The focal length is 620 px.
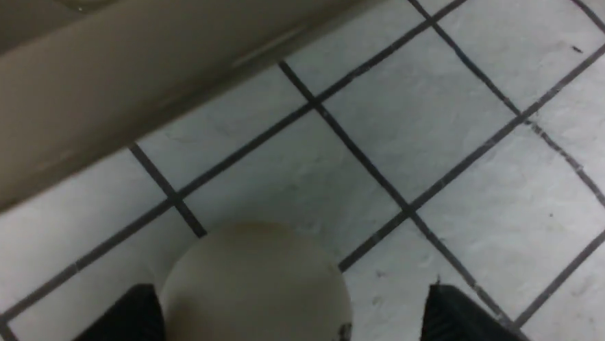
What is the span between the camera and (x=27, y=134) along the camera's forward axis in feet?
0.205

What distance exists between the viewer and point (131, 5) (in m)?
0.070

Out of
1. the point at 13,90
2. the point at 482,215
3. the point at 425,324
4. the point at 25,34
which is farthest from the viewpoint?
the point at 482,215

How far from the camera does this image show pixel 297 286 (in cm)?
11.9

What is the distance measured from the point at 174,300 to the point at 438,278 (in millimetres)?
76

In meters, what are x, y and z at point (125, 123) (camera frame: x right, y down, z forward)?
(-0.019, -0.005, 0.066)

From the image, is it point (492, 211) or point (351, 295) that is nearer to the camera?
point (351, 295)

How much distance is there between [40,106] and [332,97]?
0.121 metres

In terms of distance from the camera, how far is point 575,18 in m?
0.216

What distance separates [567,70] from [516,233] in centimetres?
6.4

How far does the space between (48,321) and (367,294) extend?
0.076m

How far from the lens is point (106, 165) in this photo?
15.2cm

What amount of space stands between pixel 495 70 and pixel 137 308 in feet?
0.463

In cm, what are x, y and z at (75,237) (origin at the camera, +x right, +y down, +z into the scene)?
(-5.3, 1.6, 14.3)

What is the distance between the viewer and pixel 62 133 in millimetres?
64

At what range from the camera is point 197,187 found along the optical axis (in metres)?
0.157

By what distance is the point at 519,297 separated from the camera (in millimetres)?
169

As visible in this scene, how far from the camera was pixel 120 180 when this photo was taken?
0.152 m

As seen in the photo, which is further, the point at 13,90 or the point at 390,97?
the point at 390,97

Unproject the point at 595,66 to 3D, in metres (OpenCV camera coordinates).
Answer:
(0.097, -0.034, 0.209)

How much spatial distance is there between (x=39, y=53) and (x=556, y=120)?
16.9 centimetres

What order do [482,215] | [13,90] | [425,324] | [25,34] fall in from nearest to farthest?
[13,90] < [425,324] < [25,34] < [482,215]

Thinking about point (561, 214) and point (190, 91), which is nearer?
point (190, 91)
